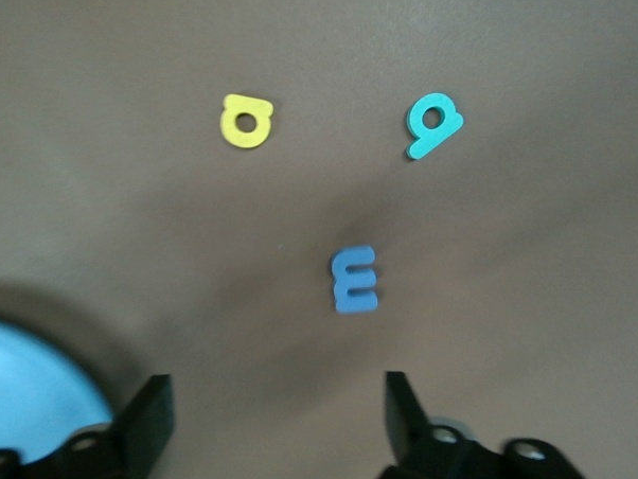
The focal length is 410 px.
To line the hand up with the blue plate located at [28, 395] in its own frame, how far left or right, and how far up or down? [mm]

157 mm to the left; 44 mm down

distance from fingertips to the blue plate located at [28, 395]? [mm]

180 mm

